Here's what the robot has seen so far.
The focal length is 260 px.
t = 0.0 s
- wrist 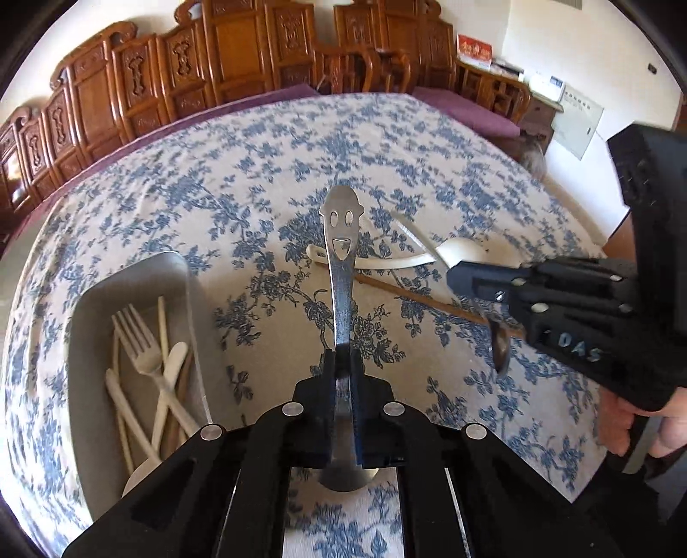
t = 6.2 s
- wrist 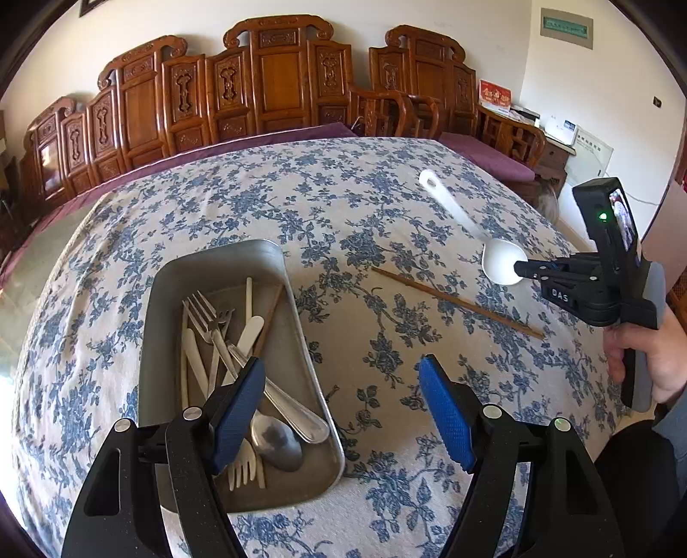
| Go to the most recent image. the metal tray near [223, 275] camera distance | 24.0 centimeters |
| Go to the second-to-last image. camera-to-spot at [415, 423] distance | 7.1 centimeters |
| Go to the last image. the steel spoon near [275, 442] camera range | 15.4 centimeters |
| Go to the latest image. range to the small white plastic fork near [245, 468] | 14.6 centimeters |
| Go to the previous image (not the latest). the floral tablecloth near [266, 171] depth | 30.4 centimeters |
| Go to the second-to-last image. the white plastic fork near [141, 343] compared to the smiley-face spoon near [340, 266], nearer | the smiley-face spoon |
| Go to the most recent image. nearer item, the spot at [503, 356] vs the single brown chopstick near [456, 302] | the spot at [503, 356] |
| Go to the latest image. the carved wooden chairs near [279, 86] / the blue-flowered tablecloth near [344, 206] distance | 104.8 centimeters |
